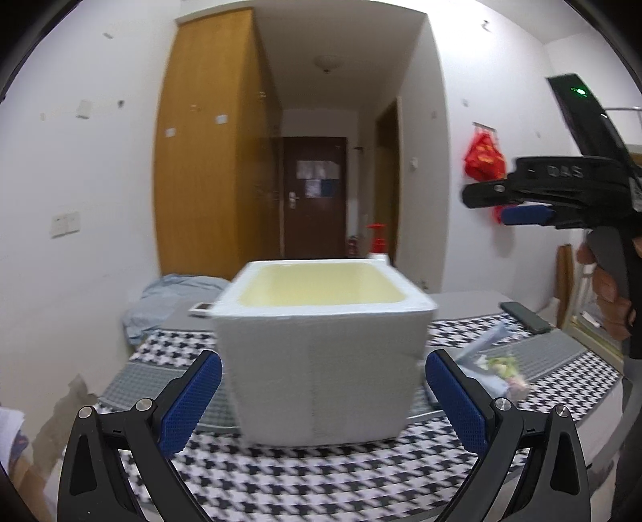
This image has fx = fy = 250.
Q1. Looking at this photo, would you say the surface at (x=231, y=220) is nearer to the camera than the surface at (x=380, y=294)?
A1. No.

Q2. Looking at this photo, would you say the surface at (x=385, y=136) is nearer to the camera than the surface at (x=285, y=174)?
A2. Yes.

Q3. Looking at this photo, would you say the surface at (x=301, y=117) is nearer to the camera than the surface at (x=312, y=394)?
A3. No.

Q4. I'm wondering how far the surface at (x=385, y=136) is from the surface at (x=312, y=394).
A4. Around 2.94 m.

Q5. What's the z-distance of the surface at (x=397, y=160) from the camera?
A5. Around 2.10 m.

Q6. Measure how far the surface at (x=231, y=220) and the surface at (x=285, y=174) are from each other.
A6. Around 2.60 m.

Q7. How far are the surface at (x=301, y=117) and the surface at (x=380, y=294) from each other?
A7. Around 4.04 m.

